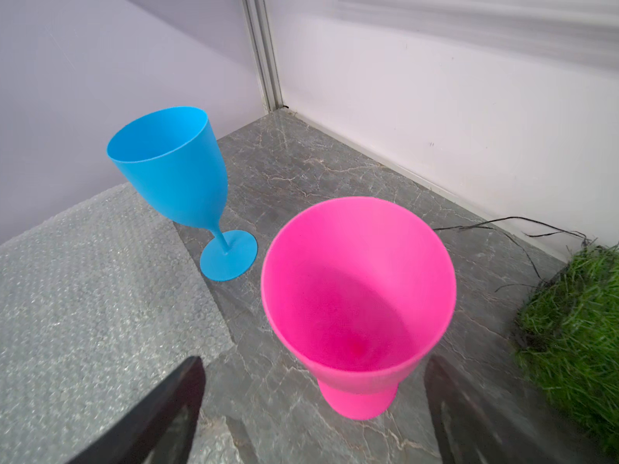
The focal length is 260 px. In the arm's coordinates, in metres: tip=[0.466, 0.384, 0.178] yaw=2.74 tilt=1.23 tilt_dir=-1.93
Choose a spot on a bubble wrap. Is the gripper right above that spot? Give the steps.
Bubble wrap: pixel (74, 313)
Where the gripper would land: (313, 374)
Gap right in the picture: about -0.301 m
Gap up in the picture: about 0.111 m
Picture right, in the arm's axes = (cos(yaw), sin(yaw)) = (cos(2.74), sin(2.74)) = (-0.920, 0.391)
Picture up, in the arm's axes = (-sin(yaw), cos(yaw)) = (-0.391, -0.920)
Move = gap right * picture right + gap up * picture up = -0.301 * (-0.920, 0.391) + 0.111 * (-0.391, -0.920) = (0.234, -0.220) m
Goal = tip + move = (0.466, 0.384) + (0.234, -0.220) = (0.700, 0.164) m
Distance to move = sqrt(0.234^2 + (-0.220)^2) = 0.321 m
Lined up (within 0.02 m)? 0.321 >= 0.02, so no
